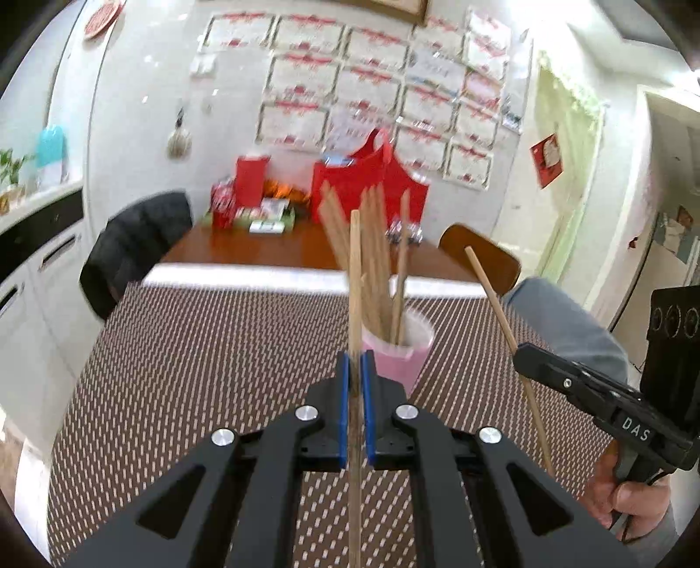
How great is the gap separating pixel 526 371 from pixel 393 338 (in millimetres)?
155

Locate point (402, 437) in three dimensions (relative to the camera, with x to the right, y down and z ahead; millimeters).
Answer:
(15, 43, 71)

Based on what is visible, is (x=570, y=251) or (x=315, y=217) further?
(x=570, y=251)

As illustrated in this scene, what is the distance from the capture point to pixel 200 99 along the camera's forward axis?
2.283 feet

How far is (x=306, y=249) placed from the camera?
676 mm

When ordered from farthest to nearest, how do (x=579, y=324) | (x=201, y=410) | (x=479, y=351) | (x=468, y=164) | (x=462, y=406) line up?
(x=468, y=164) > (x=579, y=324) > (x=479, y=351) > (x=462, y=406) > (x=201, y=410)

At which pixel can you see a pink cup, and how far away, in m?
(400, 358), 0.237 m

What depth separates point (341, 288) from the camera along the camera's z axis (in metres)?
0.528

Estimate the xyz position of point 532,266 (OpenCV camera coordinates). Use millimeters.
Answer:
(1397, -207, 1758)

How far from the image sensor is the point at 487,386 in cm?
35.2

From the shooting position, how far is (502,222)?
1.336m

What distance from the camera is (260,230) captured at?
71.5 centimetres

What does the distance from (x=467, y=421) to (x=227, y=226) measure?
0.728 meters

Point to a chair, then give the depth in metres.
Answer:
[131,245], 0.464 metres

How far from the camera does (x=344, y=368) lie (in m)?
0.107

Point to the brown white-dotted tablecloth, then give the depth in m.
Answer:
[210, 350], 0.317 m

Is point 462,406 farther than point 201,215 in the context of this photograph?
No

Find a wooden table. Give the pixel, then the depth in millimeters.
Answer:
(245, 247), 620 millimeters

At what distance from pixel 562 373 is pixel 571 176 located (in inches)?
88.37

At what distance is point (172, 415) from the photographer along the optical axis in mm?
219

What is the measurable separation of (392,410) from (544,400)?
0.417 meters

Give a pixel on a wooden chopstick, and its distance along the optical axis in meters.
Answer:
(355,280), 0.145 meters
